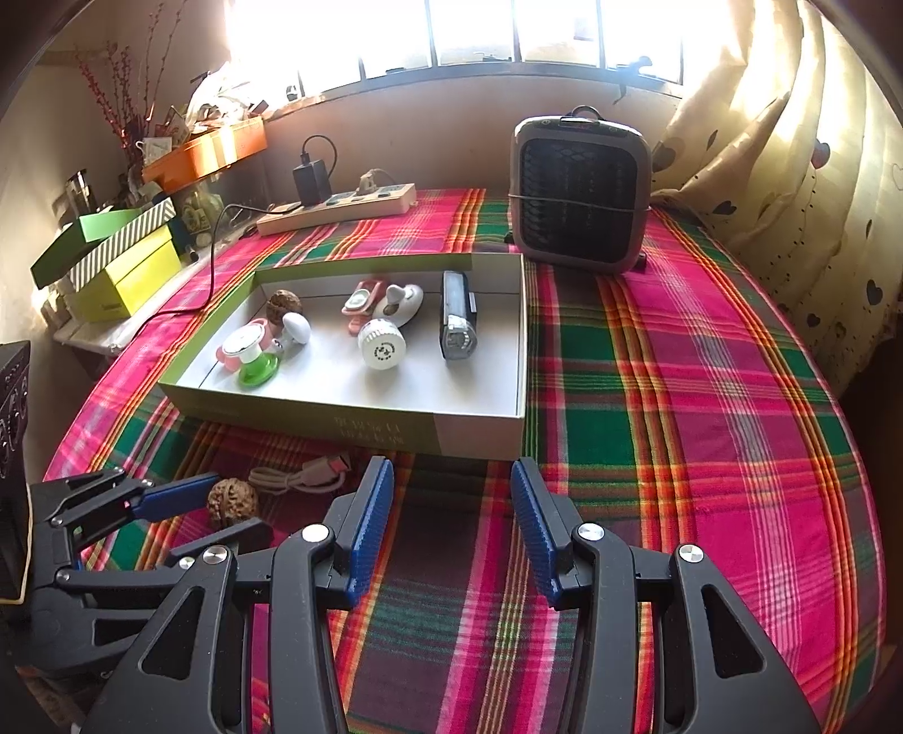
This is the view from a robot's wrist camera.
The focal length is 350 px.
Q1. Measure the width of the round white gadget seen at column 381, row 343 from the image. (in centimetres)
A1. 2.6 cm

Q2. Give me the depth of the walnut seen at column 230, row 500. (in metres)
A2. 0.136 m

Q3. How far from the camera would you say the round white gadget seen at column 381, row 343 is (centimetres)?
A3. 20.0 cm

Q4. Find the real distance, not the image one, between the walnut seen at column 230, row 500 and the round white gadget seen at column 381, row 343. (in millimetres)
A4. 121 mm

